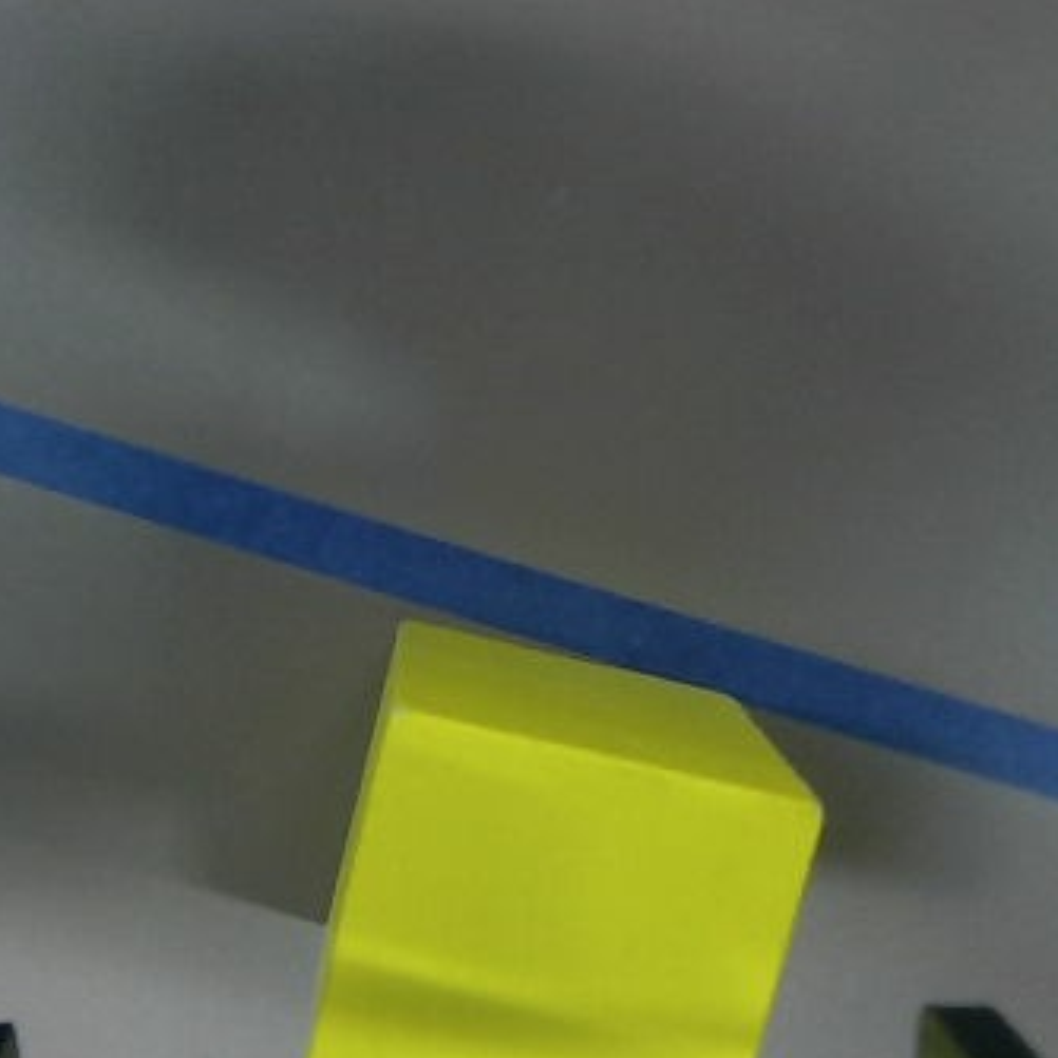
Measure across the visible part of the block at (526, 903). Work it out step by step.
Actual size ≈ 4.7 cm
Endpoints: (344, 858), (783, 968)
Apparent size = √((783 − 344)² + (968 − 858)²) = 453 px
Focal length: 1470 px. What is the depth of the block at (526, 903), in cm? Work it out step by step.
Distance from the camera = focal length × actual size ÷ apparent size = 1470 × 4.7 ÷ 453 = 15.3 cm
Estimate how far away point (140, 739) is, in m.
0.209
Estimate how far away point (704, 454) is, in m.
0.201
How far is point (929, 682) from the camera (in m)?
0.202
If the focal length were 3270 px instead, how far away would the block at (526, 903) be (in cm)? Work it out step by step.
Distance from the camera = focal length × actual size ÷ apparent size = 3270 × 4.7 ÷ 453 = 33.9 cm
